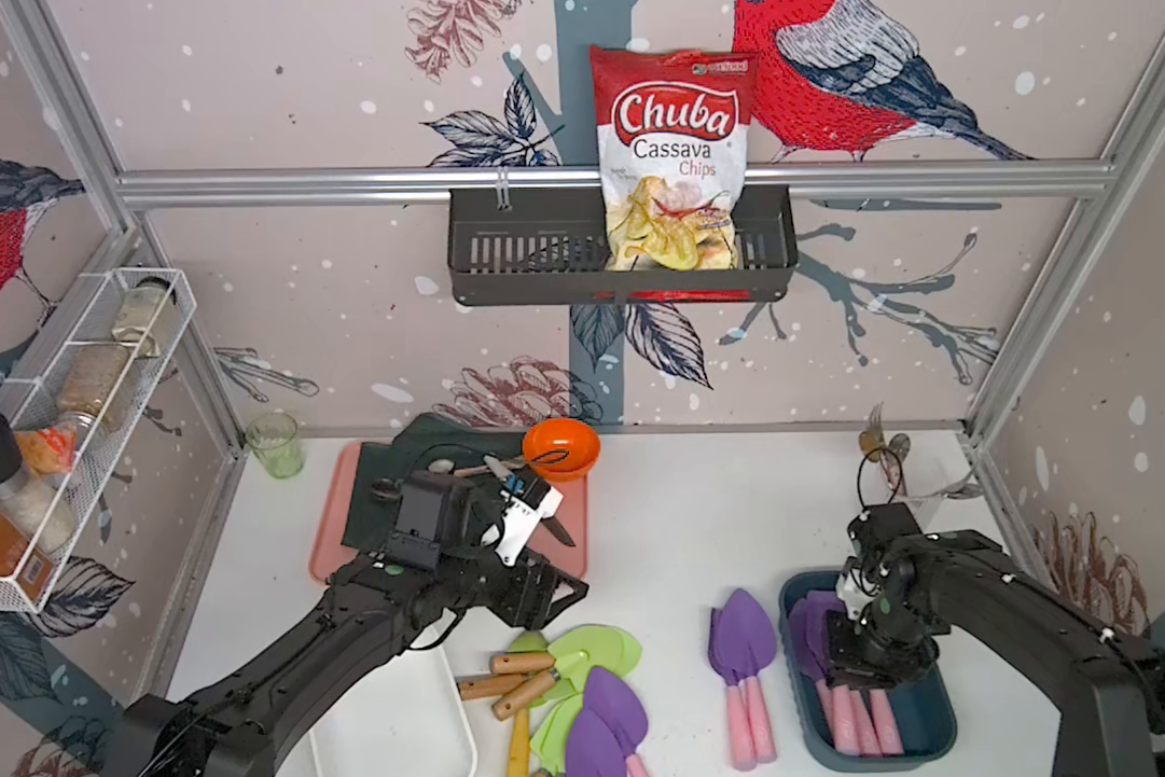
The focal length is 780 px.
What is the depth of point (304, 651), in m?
0.543
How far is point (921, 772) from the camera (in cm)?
88.5
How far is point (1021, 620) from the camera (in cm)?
56.9
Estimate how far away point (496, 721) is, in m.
0.912
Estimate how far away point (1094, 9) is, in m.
0.833
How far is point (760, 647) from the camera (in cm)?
97.3
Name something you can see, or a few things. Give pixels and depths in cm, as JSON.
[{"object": "Chuba cassava chips bag", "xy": [670, 127], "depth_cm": 83.4}, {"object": "small green glass cup", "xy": [275, 435], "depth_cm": 118.0}, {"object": "white wire spice rack", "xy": [11, 547], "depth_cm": 64.2}]
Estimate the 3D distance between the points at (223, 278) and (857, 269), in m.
0.879
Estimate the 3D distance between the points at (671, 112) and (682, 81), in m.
0.035
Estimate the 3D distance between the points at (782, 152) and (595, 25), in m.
0.276
